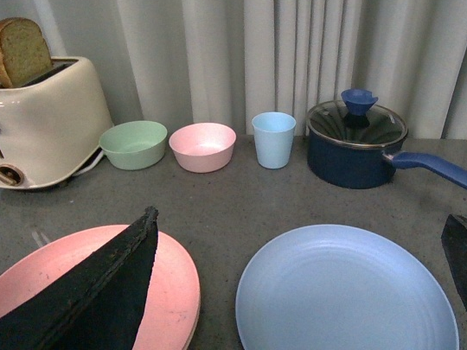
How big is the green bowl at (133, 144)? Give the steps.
Physical size ≈ 11.3 cm
Opposite edges: (99, 145), (165, 145)
Size in pixels = 165 - 99 = 66 px
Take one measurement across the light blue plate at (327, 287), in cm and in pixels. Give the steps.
Physical size ≈ 22.3 cm
Opposite edges: (238, 287), (440, 287)
Size in pixels = 440 - 238 = 202 px
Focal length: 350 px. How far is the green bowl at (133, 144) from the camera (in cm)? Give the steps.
Distance = focal length * physical size / size in pixels = 350 * 11.3 / 66 = 59.9 cm
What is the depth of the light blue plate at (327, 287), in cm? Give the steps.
Distance = focal length * physical size / size in pixels = 350 * 22.3 / 202 = 38.6 cm
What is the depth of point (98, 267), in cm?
7.4
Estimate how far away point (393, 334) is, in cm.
35.0
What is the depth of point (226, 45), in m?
0.648
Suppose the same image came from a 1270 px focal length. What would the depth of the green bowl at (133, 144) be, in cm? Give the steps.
Distance = focal length * physical size / size in pixels = 1270 * 11.3 / 66 = 217.4 cm
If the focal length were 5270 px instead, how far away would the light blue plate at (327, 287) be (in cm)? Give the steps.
Distance = focal length * physical size / size in pixels = 5270 * 22.3 / 202 = 581.8 cm
